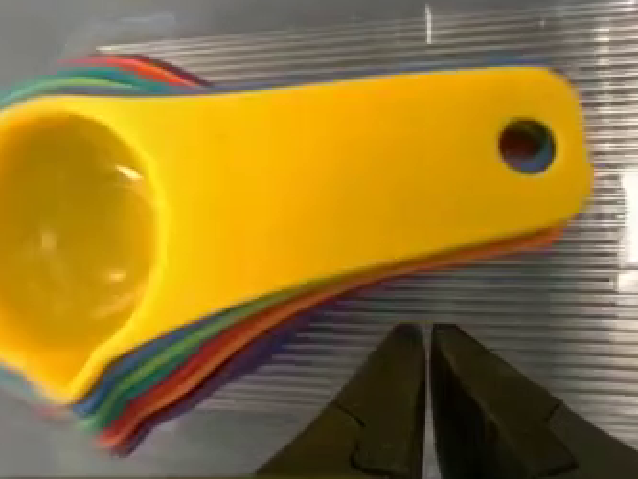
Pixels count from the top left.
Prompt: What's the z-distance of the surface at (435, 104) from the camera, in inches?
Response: 4.2

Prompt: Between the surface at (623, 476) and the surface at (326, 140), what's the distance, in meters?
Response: 0.071

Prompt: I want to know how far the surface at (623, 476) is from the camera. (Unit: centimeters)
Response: 5.6

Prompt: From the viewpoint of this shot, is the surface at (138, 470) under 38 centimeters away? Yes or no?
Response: yes

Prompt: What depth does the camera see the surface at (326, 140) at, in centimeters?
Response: 10.9

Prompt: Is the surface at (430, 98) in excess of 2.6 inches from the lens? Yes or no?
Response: yes

